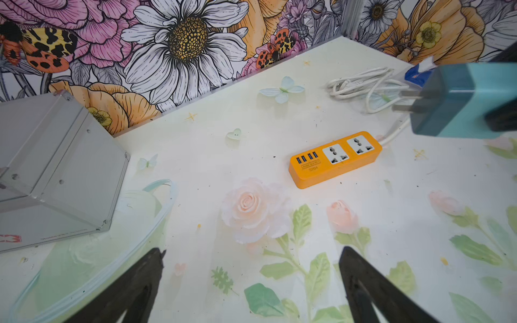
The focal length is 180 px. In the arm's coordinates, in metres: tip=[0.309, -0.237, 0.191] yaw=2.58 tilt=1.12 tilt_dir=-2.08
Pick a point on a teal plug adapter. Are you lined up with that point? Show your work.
Teal plug adapter: pixel (458, 103)
Spot straight below the gripper: (268, 285)
Error right in the image ~ 0.122 m
Error up in the image ~ 0.067 m
Image right, in the arm's axes = (cos(yaw), sin(yaw)) = (cos(2.58), sin(2.58)) = (-0.846, 0.533)
Image up, in the arm's axes = (-sin(yaw), cos(yaw)) = (-0.533, -0.846)
Move = error right * image right + error up * image up = 0.122 * (-0.846, 0.533) + 0.067 * (-0.533, -0.846) = (-0.139, 0.008) m
Goal = tip + move = (0.309, -0.237) + (-0.139, 0.008) = (0.170, -0.229) m
Length of the move = sqrt((-0.139)**2 + 0.008**2) = 0.139 m
Lined up (within 0.02 m)? 0.139 >= 0.02, so no
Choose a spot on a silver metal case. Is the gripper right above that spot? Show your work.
Silver metal case: pixel (56, 173)
Spot straight below the gripper: (268, 285)
Error right in the image ~ -0.274 m
Error up in the image ~ 0.114 m
Image right, in the arm's axes = (cos(yaw), sin(yaw)) = (cos(2.58), sin(2.58)) = (-0.846, 0.533)
Image up, in the arm's axes = (-sin(yaw), cos(yaw)) = (-0.533, -0.846)
Move = error right * image right + error up * image up = -0.274 * (-0.846, 0.533) + 0.114 * (-0.533, -0.846) = (0.171, -0.242) m
Goal = tip + move = (0.309, -0.237) + (0.171, -0.242) = (0.480, -0.479) m
Length of the move = sqrt(0.171**2 + (-0.242)**2) = 0.296 m
Lined up (within 0.02 m)? 0.296 >= 0.02, so no
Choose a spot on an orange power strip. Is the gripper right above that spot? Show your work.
Orange power strip: pixel (335, 159)
Spot straight below the gripper: (268, 285)
Error right in the image ~ 0.127 m
Error up in the image ~ 0.168 m
Image right, in the arm's axes = (cos(yaw), sin(yaw)) = (cos(2.58), sin(2.58)) = (-0.846, 0.533)
Image up, in the arm's axes = (-sin(yaw), cos(yaw)) = (-0.533, -0.846)
Move = error right * image right + error up * image up = 0.127 * (-0.846, 0.533) + 0.168 * (-0.533, -0.846) = (-0.197, -0.074) m
Goal = tip + move = (0.309, -0.237) + (-0.197, -0.074) = (0.112, -0.311) m
Length of the move = sqrt((-0.197)**2 + (-0.074)**2) = 0.210 m
Lined up (within 0.02 m)? 0.210 >= 0.02, so no
